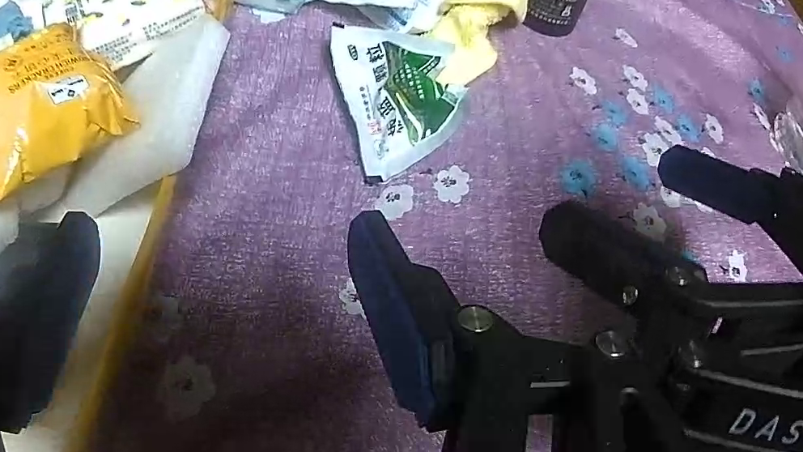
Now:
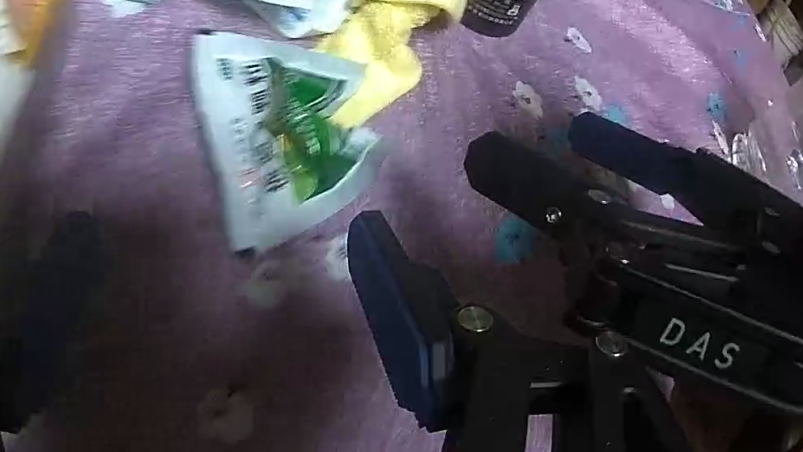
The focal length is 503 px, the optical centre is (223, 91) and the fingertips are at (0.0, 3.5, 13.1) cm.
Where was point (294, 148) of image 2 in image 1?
[407, 100]
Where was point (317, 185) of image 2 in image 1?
[425, 130]
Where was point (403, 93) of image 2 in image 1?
[484, 71]
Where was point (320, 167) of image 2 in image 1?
[426, 115]
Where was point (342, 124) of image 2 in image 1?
[441, 81]
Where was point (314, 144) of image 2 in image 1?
[421, 94]
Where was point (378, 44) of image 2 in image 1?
[463, 35]
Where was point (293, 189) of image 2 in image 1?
[407, 133]
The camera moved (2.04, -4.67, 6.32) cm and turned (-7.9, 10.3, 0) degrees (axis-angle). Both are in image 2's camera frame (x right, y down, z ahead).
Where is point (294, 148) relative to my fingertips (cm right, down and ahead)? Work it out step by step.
In image 1: (407, 100)
Lens distortion: small
Corrected for the turn = (407, 100) rotated by (7.9, -10.3, 0) degrees = (311, 31)
Disparity in y = 31 − 148 = -117 px
Pixels from centre = 31 − 91 = -60 px
Depth = (focal length × move down − pixels from centre × move ahead) / disparity = (503 × (-4.67) − (-60) × 6.32) / (-117) = (-2349.01 − (-379.2)) / (-117) = -1969.81 / (-117) = 16.8 cm
Right of the camera = (x − centre x) × depth / focal length = (294 − 223) × 16.8 / 503 = 2.4 cm
Down from the camera = (y − centre y) × depth / focal length = (148 − 91) × 16.8 / 503 = 1.9 cm
From the fingertips = (right, down, depth) − fingertips = (2.4, 1.9, 16.8) − (0.0, 3.5, 13.1) = (2.4, -1.6, 3.7) cm
Between the fingers? no
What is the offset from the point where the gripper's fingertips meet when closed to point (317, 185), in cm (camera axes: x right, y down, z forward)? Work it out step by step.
In image 1: (425, 130)
Lens distortion: small
Corrected for the turn = (425, 130) rotated by (7.9, -10.3, 0) degrees = (326, 60)
Disparity in y = 60 − 185 = -125 px
Pixels from centre = 60 − 91 = -31 px
Depth = (focal length × move down − pixels from centre × move ahead) / disparity = (503 × (-4.67) − (-31) × 6.32) / (-125) = (-2349.01 − (-195.92)) / (-125) = -2153.09 / (-125) = 17.2 cm
Right of the camera = (x − centre x) × depth / focal length = (317 − 223) × 17.2 / 503 = 3.2 cm
Down from the camera = (y − centre y) × depth / focal length = (185 − 91) × 17.2 / 503 = 3.2 cm
From the fingertips = (right, down, depth) − fingertips = (3.2, 3.2, 17.2) − (0.0, 3.5, 13.1) = (3.2, -0.3, 4.1) cm
Between the fingers? no
